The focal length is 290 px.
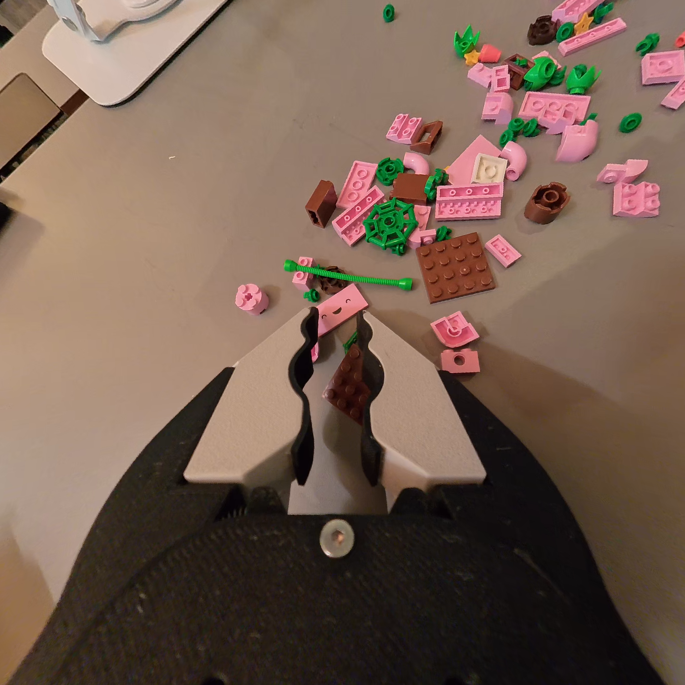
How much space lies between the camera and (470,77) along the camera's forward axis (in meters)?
0.18

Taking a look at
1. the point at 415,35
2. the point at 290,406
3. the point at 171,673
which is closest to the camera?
the point at 171,673

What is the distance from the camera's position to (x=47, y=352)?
19.5cm

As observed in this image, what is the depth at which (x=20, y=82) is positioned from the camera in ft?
0.93

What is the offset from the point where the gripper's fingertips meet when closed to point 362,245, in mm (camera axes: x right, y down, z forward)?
(12, -41, 13)

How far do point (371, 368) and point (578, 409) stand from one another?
9.6cm

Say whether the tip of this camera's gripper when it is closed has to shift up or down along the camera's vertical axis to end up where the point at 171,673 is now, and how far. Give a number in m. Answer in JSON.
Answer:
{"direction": "down", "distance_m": 0.057}

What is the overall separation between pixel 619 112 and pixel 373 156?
13.0cm

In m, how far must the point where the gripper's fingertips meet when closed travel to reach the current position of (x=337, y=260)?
0.04

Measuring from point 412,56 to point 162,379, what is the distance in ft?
0.86

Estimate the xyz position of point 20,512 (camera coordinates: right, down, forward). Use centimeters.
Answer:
(-19.1, 10.1, 17.1)

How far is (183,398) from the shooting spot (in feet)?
0.55

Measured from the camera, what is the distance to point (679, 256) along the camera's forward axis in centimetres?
13.1

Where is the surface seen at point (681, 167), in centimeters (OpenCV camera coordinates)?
(16.4, -8.5, 13.9)

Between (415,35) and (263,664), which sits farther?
(415,35)

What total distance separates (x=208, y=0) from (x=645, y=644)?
1.571ft

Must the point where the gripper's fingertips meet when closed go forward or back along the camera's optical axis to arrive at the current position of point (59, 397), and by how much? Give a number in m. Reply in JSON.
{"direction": "forward", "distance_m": 0.032}

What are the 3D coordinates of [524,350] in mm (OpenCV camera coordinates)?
(86, 4, 136)

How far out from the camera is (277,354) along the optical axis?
102 millimetres

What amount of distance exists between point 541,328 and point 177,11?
38.4 centimetres

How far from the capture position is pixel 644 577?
4.27 inches

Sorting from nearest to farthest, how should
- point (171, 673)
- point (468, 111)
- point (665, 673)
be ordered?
point (171, 673)
point (665, 673)
point (468, 111)

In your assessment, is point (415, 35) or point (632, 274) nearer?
point (632, 274)

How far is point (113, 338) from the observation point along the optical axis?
0.19 metres

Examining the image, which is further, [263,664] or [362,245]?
[362,245]

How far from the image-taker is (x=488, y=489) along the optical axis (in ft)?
0.20

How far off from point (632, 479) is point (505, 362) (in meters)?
0.06
